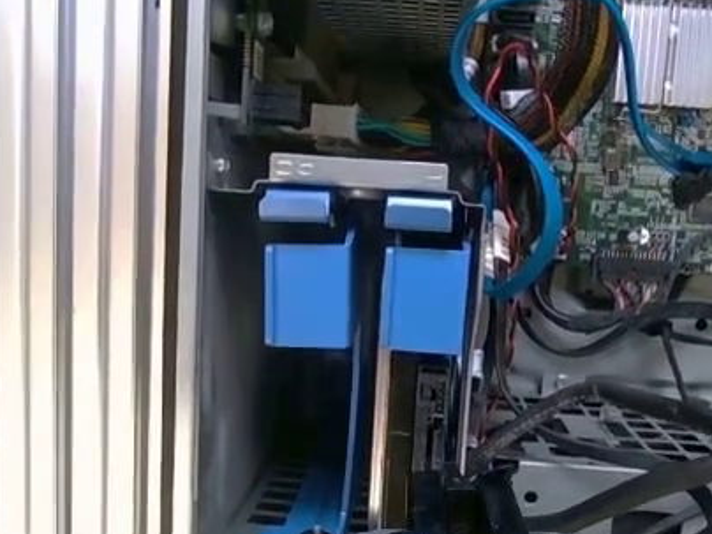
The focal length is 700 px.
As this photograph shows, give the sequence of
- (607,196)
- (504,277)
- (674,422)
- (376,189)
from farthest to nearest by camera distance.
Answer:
(607,196) → (674,422) → (504,277) → (376,189)

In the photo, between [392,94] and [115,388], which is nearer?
[392,94]

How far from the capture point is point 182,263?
0.167m

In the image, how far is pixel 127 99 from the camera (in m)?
0.333

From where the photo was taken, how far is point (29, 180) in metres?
0.337

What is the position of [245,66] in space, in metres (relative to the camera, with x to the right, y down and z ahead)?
(-0.028, -0.052, 0.185)

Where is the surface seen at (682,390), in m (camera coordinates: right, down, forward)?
(0.145, 0.055, 0.299)

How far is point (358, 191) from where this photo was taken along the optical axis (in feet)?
0.570

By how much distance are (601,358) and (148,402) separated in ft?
0.708

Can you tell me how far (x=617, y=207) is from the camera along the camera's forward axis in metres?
0.299

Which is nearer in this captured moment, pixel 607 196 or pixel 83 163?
pixel 607 196

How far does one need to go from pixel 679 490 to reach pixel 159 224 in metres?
0.248

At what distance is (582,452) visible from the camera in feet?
0.756

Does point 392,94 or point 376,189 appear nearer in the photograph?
point 376,189

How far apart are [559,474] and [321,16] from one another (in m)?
0.171

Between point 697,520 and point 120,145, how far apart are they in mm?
287

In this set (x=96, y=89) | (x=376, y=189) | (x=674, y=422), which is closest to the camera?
(x=376, y=189)

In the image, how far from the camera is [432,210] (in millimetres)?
167

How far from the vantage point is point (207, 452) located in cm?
18.9

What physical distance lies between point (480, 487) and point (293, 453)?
160 mm

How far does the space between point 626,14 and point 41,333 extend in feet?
0.992

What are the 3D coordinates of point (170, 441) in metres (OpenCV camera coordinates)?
(-0.045, 0.042, 0.171)

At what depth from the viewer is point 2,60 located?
1.094ft
